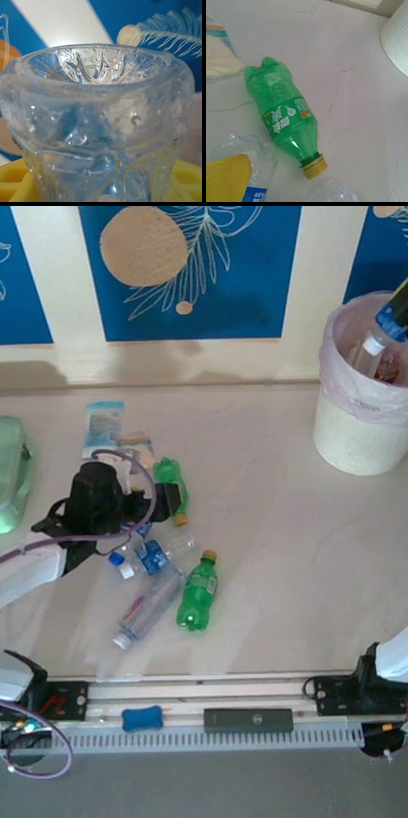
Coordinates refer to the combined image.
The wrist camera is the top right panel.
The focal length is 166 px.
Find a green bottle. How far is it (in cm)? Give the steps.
Pixel: (281, 117)
Edge pixels: (261, 66), (317, 174)
Size in pixels = √((317 - 261)² + (174 - 66)²) = 122 px
True size ≈ 14.9 cm
Distance = focal length · true size / size in pixels = 166 · 14.9 / 122 = 20.3 cm
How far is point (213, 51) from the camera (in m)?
0.228
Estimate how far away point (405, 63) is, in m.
0.441
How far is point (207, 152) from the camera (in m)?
0.185
